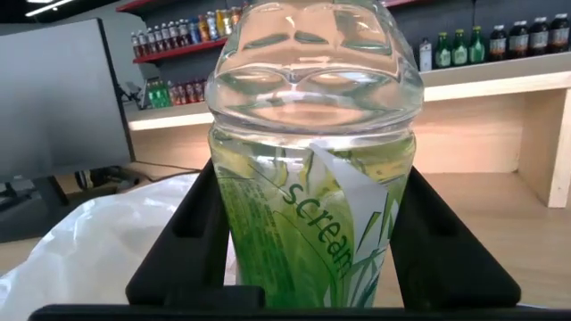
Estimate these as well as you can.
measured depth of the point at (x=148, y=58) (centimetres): 206.6
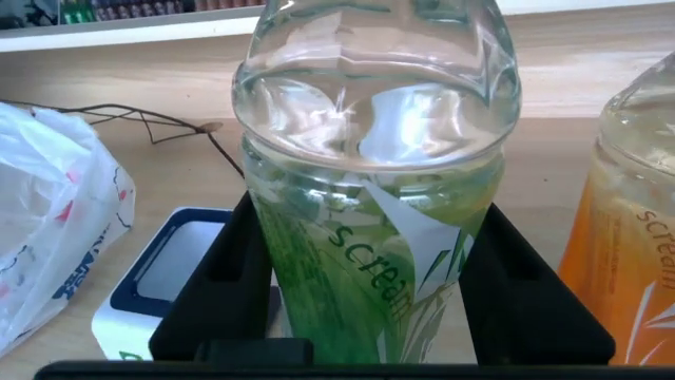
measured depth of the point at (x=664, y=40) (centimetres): 41.0
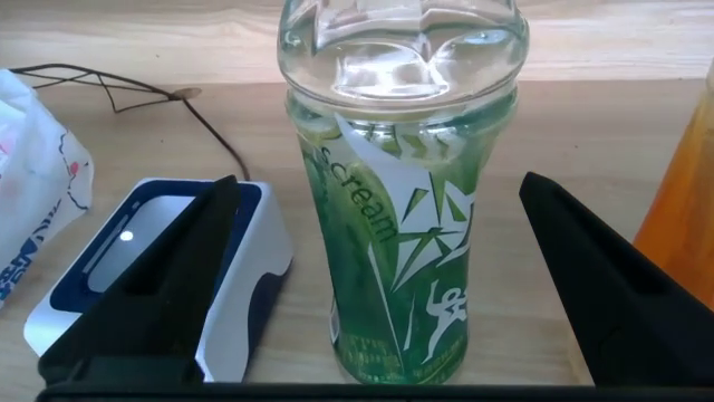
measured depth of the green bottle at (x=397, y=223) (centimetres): 10.8
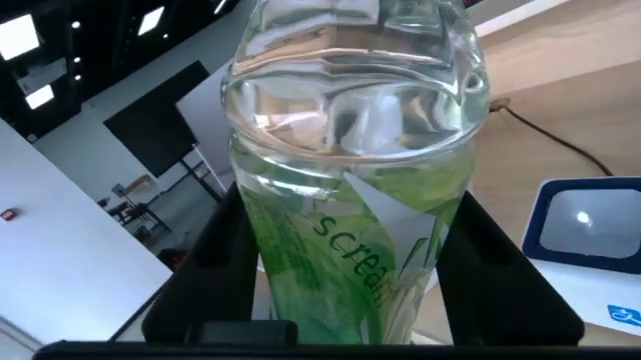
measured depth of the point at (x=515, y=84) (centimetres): 63.6
